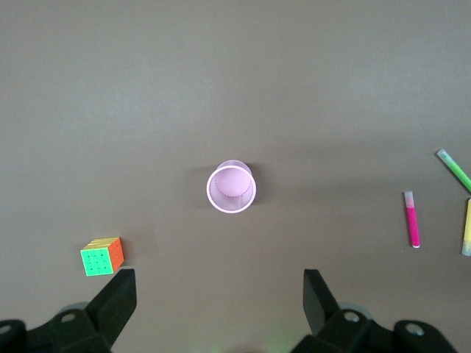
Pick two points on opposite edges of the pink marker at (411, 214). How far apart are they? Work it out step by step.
True span ≈ 13.1 cm
Edge pixels: (408, 191), (416, 247)
Apparent span = √((416 − 408)² + (247 − 191)²) = 57 px
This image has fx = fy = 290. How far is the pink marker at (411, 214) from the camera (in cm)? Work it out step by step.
Depth = focal length × true span / apparent span = 290 × 13.1 / 57 = 66.6 cm
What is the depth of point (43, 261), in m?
0.662
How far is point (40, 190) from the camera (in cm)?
62.8
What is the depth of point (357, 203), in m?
0.625
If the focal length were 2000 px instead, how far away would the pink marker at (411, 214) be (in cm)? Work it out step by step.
Depth = focal length × true span / apparent span = 2000 × 13.1 / 57 = 459.6 cm
